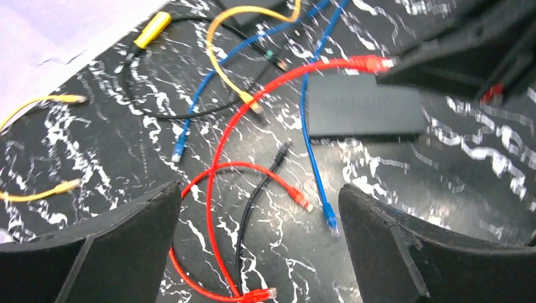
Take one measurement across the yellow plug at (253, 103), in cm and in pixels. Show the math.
Real size ≈ 4.8 cm
Edge pixels: (241, 91), (262, 112)
Apparent size = √((262 − 241)² + (112 − 91)²) = 30 px
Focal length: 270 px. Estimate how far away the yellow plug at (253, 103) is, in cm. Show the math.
Depth = focal length × real size ÷ apparent size = 270 × 4.8 ÷ 30 = 43.2 cm
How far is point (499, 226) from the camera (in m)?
0.345
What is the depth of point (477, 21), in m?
0.200
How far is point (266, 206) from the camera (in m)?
0.398
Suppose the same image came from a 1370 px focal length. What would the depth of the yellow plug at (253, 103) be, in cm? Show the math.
Depth = focal length × real size ÷ apparent size = 1370 × 4.8 ÷ 30 = 219.2 cm
